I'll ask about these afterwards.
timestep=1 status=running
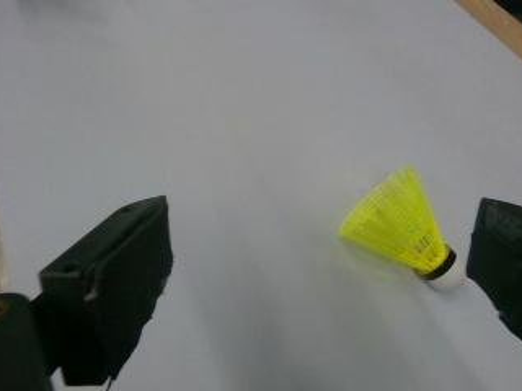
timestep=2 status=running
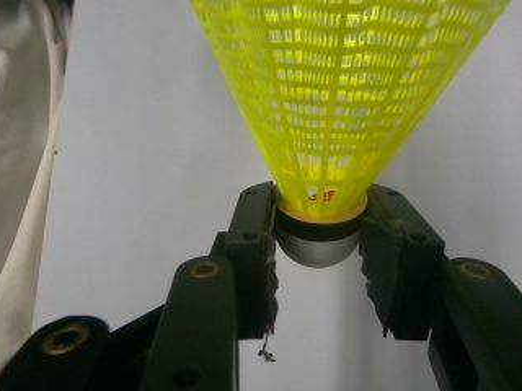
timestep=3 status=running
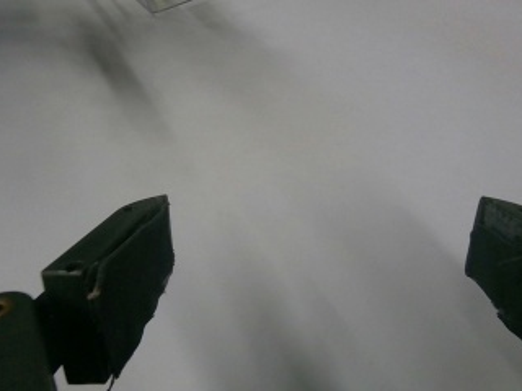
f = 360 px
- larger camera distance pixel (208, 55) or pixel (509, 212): pixel (208, 55)
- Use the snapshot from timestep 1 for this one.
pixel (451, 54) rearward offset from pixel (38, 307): 292 mm
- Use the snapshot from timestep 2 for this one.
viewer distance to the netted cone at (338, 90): 59 mm
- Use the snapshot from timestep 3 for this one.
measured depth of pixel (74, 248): 72 mm
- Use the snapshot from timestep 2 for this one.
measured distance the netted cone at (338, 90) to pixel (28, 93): 280 mm
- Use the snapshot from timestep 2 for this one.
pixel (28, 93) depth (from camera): 265 mm
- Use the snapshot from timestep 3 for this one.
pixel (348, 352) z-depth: 140 mm
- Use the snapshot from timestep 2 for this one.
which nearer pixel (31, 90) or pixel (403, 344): pixel (403, 344)
